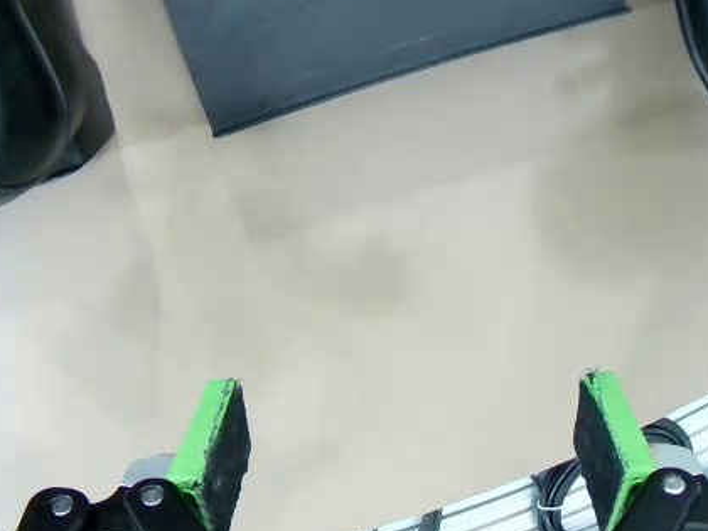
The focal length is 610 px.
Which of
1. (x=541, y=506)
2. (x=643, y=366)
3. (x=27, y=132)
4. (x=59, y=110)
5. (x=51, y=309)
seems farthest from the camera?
(x=541, y=506)

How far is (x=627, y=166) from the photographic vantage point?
342 mm

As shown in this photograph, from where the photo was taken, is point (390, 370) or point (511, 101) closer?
point (511, 101)

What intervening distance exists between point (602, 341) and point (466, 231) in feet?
0.39

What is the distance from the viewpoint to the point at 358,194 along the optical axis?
34.0cm

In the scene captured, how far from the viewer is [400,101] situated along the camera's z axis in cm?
32.8

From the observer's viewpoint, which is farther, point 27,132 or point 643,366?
point 643,366

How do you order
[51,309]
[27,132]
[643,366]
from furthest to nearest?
[643,366] → [51,309] → [27,132]

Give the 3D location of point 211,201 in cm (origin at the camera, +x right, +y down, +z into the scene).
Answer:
(-8.1, -3.5, 33.7)

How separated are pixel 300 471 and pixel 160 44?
0.27 meters

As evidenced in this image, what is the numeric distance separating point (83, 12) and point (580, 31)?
0.954 feet

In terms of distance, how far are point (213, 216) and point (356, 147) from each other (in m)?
0.09

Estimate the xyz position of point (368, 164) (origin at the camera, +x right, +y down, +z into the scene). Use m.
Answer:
(0.008, -0.056, 0.336)

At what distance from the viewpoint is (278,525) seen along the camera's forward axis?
389 mm

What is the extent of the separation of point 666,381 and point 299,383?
0.819 ft

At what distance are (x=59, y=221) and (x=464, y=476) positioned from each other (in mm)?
303

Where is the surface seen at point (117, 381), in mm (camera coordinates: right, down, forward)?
(-149, 74, 360)

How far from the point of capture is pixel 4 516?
38.4 cm

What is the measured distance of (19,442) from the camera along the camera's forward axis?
369 mm

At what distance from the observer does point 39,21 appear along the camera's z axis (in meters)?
0.22

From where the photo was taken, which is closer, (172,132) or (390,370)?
(172,132)

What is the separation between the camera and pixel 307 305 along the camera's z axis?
35.4 cm

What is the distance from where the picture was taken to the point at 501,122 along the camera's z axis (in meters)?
0.33
